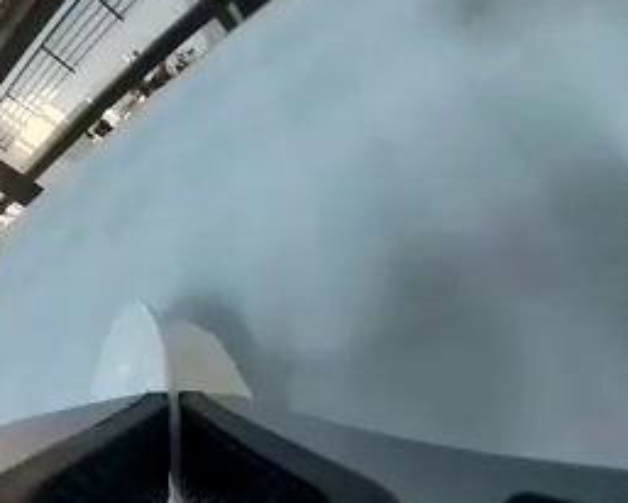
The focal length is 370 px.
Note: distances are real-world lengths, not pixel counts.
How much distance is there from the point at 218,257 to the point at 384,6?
220 mm

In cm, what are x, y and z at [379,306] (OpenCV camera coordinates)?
(2.8, 2.3, 16.3)

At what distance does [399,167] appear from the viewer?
189mm

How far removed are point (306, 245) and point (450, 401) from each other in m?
0.098

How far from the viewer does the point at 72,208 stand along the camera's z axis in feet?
1.262

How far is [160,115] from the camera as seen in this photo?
1.210ft

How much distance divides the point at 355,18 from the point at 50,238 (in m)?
0.419

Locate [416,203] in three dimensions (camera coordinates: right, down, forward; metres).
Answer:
(0.047, -0.021, 0.176)

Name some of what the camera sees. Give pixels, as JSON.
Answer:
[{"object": "plate", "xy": [155, 347]}]

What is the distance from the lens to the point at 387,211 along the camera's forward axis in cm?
18.2

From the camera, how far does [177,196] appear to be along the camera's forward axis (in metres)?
0.275

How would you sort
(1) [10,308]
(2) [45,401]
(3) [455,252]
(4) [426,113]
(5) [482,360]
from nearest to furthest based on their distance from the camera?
(5) [482,360] < (3) [455,252] < (4) [426,113] < (2) [45,401] < (1) [10,308]

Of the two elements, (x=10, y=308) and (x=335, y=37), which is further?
(x=10, y=308)

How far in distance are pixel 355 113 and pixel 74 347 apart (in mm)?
268

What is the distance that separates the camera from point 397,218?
177 mm

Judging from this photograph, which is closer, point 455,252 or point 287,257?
point 455,252

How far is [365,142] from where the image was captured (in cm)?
20.7

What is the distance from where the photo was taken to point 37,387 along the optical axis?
0.810 ft
